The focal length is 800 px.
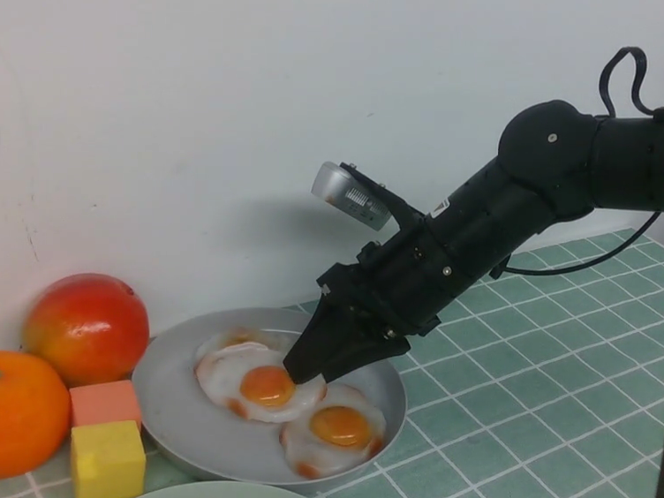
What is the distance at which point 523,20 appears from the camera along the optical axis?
670 millimetres

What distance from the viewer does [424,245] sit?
19.15 inches

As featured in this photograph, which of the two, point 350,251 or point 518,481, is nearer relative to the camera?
point 518,481

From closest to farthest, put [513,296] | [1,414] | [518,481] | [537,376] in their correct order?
[1,414] < [518,481] < [537,376] < [513,296]

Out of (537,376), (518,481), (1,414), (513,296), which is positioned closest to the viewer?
(1,414)

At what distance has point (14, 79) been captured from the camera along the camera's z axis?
0.48 m

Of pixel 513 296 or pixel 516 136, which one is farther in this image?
pixel 513 296

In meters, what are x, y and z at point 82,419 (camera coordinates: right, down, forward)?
(-0.144, 0.099, 0.479)

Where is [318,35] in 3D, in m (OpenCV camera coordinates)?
(-0.009, -0.150, 0.569)

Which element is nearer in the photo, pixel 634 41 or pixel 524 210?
pixel 524 210

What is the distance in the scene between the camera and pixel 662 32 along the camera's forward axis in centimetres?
78.1

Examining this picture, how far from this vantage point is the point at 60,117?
0.50 meters

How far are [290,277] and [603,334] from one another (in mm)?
309

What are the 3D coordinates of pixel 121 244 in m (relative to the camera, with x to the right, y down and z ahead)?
(-0.143, -0.003, 0.565)

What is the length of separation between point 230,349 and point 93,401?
118 mm

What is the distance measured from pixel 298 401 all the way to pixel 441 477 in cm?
11.1

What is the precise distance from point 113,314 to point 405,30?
0.30 m

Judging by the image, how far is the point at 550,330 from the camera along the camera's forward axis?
73.6 centimetres

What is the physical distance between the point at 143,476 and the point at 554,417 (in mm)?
325

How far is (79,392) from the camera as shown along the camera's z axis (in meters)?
0.50

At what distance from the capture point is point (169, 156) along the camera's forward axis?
0.55 metres

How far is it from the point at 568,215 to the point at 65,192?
0.32 meters

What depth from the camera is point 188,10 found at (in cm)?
51.0
